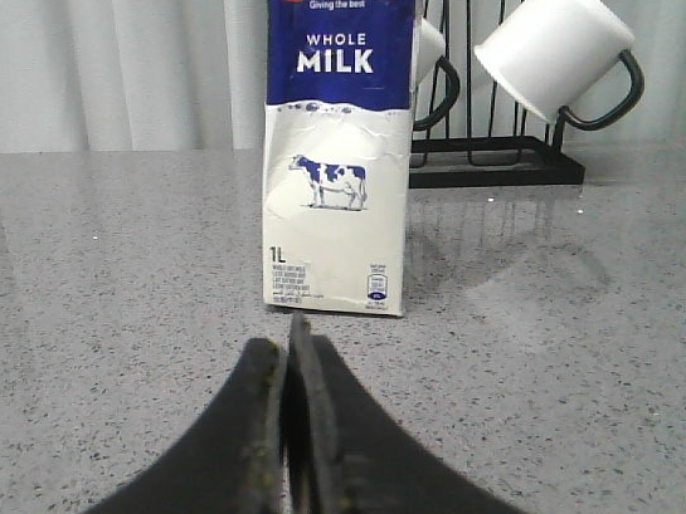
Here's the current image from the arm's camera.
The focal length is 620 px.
how far is the milk away from the gripper tips
Answer in inches.
It's 7.9 inches.
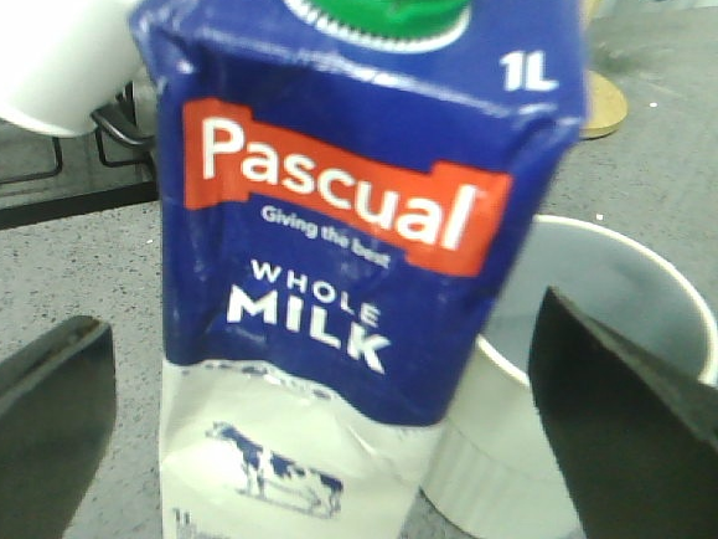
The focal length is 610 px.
how far is the carton at pixel x=347, y=252 away from the gripper tips
Answer in inches.
It's 1.2 inches.
